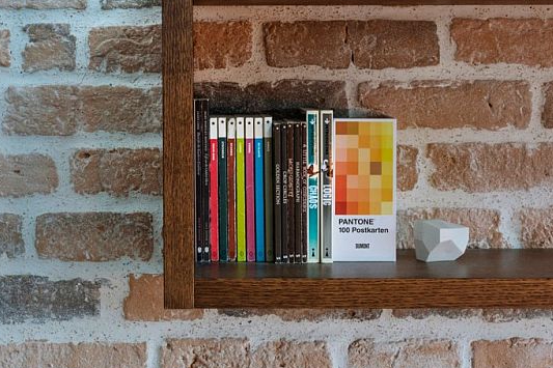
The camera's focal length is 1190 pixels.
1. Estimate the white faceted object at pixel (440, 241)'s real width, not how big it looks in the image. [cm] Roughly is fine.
6 cm
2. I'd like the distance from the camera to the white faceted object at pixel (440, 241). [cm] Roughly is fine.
139 cm
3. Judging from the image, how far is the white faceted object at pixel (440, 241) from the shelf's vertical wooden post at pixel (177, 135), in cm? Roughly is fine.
35 cm
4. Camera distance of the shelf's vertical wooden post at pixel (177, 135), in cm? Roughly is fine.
127 cm
